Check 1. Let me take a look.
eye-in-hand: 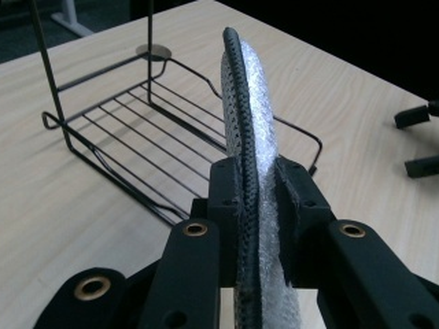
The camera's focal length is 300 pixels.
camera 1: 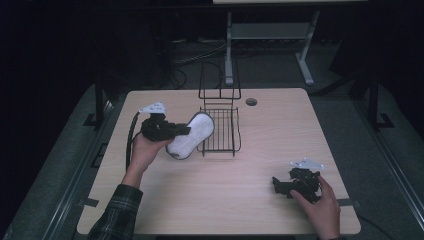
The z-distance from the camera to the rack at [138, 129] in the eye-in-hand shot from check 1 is twelve inches.
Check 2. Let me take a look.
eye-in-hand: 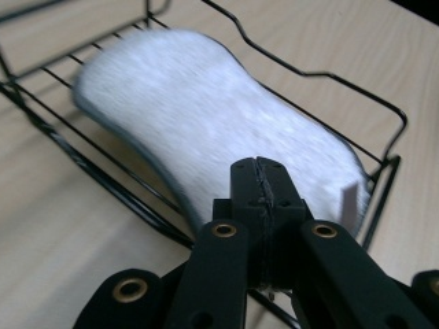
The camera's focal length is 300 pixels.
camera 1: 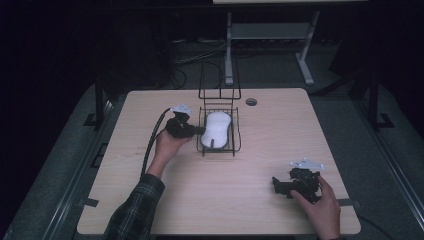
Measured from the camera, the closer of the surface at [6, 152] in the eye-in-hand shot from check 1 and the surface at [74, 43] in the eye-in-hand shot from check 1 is the surface at [6, 152] in the eye-in-hand shot from check 1.
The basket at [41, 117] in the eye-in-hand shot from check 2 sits eight inches from the camera.
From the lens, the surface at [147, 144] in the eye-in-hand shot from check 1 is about twelve inches away.
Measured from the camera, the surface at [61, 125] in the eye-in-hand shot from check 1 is ten inches away.
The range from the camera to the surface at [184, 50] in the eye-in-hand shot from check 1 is eighteen inches.
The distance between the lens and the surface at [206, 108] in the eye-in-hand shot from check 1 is fourteen inches.
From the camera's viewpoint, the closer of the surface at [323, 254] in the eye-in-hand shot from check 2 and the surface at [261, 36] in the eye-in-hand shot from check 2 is the surface at [323, 254] in the eye-in-hand shot from check 2.
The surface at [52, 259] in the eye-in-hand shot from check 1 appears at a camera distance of eight inches.
